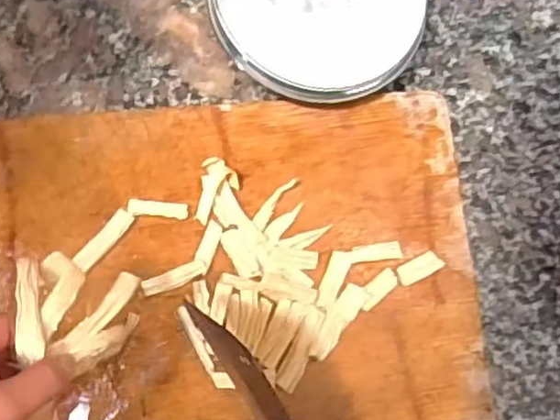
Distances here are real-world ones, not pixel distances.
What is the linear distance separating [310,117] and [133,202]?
0.164 metres

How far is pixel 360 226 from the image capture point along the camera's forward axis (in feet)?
1.855

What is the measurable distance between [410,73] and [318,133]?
0.112m

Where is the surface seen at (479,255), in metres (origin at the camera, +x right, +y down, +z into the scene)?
(0.167, 0.040, 0.601)

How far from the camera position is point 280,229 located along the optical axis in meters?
0.543

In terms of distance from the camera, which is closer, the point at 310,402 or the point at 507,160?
the point at 310,402

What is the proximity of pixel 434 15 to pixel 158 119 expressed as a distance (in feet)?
0.887

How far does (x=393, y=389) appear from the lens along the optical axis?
54.1 centimetres

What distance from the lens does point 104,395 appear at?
0.492 metres

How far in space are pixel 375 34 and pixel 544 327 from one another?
0.935ft

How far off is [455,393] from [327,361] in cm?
10.7

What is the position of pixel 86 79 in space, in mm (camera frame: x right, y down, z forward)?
(-163, -109, 557)

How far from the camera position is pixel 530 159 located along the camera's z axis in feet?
2.075

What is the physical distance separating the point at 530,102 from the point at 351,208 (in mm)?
201

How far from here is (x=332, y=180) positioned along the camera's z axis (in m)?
0.567

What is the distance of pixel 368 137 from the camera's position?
57.9cm

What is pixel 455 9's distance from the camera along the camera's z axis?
2.119 feet

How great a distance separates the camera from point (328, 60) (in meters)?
0.556

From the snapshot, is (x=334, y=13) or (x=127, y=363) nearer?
(x=127, y=363)

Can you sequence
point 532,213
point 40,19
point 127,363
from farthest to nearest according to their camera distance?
point 532,213
point 40,19
point 127,363

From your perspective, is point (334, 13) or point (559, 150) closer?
point (334, 13)

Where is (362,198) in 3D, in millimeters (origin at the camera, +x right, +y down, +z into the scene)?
(66, -8, 574)

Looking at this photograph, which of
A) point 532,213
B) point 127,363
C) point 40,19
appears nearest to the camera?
point 127,363
